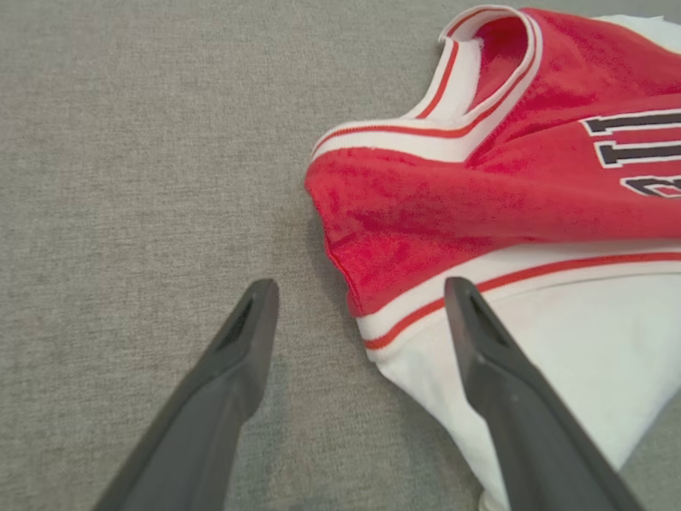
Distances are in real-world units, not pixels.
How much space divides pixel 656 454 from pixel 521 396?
12.6cm

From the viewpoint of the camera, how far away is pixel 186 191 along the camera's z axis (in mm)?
168

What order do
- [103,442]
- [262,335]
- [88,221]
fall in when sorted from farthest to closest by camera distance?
[88,221], [103,442], [262,335]

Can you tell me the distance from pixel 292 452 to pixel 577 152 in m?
0.17

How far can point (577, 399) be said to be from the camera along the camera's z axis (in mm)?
123

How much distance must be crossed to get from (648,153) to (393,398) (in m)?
0.16

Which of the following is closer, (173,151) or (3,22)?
(173,151)

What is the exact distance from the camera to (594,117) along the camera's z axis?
0.596ft

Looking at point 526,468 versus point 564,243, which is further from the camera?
point 564,243

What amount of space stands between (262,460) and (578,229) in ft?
0.41

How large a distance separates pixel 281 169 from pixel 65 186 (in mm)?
81

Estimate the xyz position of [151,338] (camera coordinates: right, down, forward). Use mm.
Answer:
(-61, 27, 139)

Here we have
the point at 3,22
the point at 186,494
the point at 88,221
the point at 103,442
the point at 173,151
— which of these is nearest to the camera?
the point at 186,494

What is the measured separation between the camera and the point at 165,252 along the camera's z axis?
0.15 metres

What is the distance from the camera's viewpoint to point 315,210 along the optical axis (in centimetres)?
17.0

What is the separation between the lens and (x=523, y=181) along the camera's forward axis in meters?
0.13

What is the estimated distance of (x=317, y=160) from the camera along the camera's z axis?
13.5cm

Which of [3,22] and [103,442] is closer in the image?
[103,442]

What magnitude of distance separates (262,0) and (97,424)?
0.23 meters

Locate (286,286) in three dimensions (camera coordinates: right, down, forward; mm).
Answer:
(-19, 11, 153)

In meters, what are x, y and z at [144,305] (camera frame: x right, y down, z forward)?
(-0.065, 0.017, 0.144)

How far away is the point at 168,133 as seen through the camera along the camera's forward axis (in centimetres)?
18.2

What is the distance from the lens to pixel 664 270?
0.456ft
